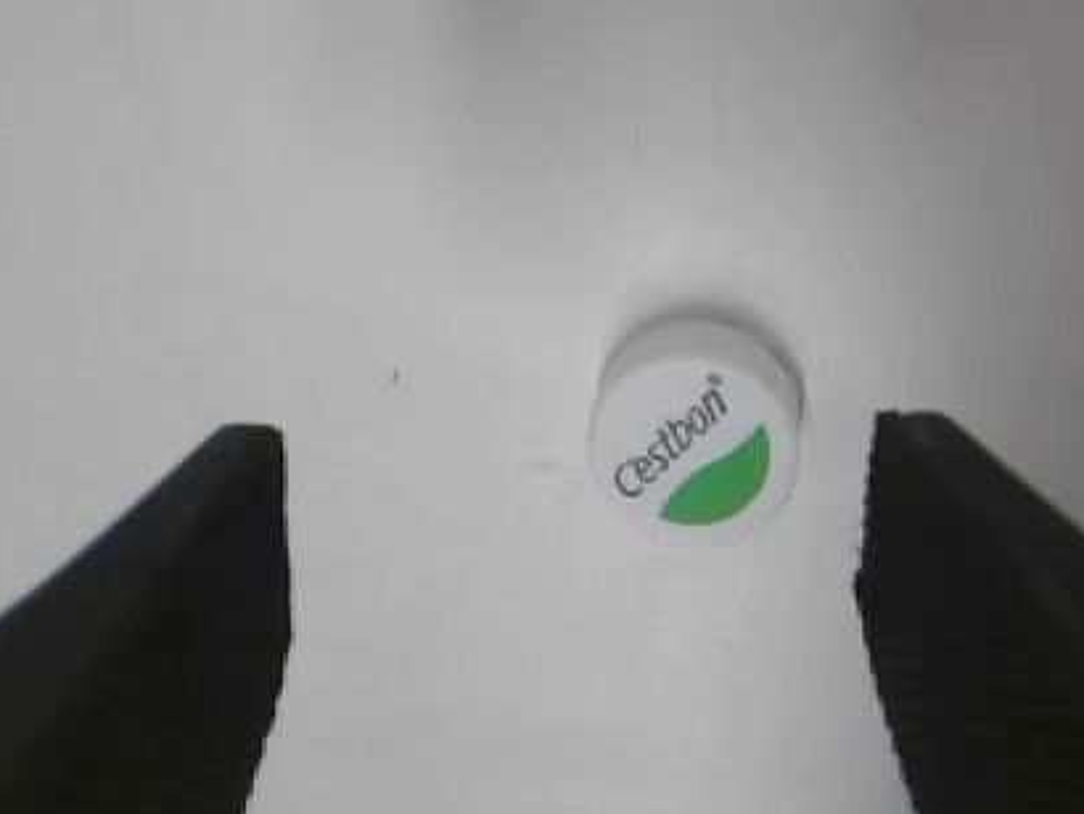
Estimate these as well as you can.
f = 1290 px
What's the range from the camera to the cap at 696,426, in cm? It's 18.7 cm away.
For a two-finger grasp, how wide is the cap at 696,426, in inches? 1.2 in
